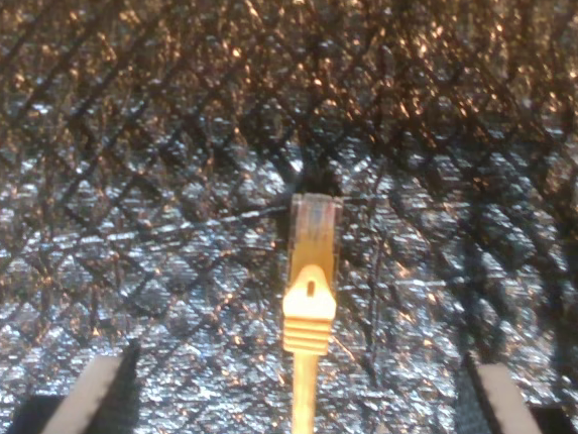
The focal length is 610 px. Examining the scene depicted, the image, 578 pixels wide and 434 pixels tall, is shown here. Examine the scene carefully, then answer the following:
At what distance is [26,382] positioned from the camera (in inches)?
6.43

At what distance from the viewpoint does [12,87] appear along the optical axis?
0.439ft

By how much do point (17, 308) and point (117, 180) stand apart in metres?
0.044

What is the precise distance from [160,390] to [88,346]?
0.022 metres

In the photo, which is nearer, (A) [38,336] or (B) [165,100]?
(B) [165,100]

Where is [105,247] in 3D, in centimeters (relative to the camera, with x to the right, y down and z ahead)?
(-4.4, 0.7, 14.8)

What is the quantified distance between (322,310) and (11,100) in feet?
0.268

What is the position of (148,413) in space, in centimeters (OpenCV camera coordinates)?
(-3.8, 5.3, 16.6)

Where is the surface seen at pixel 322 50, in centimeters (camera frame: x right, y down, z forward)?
(0.7, -3.5, 13.0)

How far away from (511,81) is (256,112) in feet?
0.181

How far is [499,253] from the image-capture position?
0.146 m

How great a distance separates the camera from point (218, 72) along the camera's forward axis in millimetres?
132

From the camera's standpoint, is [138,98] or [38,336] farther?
[38,336]

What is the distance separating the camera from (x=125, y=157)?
13.9 centimetres

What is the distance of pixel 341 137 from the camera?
0.136 meters

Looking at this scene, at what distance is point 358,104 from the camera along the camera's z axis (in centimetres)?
13.4

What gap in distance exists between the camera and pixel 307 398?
155mm

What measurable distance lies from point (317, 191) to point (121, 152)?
0.147ft

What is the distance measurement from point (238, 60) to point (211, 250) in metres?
0.045

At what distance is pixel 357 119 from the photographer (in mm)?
135

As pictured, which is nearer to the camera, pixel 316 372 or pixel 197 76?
pixel 197 76
